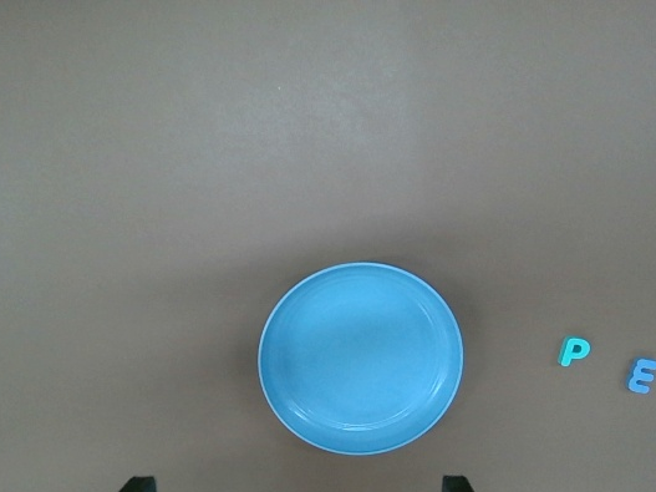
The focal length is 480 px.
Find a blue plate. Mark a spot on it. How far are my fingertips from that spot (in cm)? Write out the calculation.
Where the fingertips would meet: pixel (300, 486), depth ≈ 16.4 cm
Blue plate: pixel (361, 348), depth ≈ 48.5 cm
Ahead = object depth - fingertip depth = 48.5 - 16.4 = 32.1 cm
Right of the fingertips ≈ 4.1 cm
Down from the fingertips ≈ -1.8 cm
Total distance = sqrt(ahead^2 + right^2 + down^2) = sqrt(32.1^2 + 4.1^2 + (-1.8)^2) = 32.4 cm
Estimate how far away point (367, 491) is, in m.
0.532
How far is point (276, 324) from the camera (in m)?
0.465
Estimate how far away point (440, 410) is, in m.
0.481
